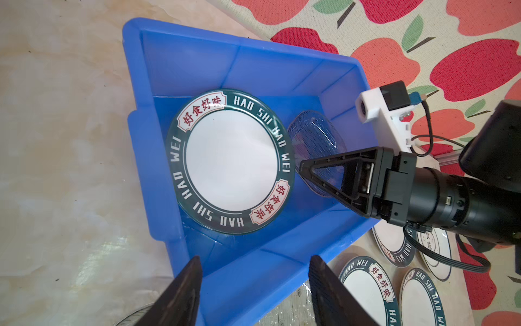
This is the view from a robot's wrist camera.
Given the wrist camera frame, should the end effector be moved up or down to point directly at the blue plastic bin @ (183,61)?

up

Left or right of the gripper: the blue plastic bin?

left

With 15 inches more along my pointing direction, would I still be short of the lettered plate @ (228,143)? True or false?

false

With respect to the gripper, is the lettered plate @ (228,143) located on the left or on the right?

left

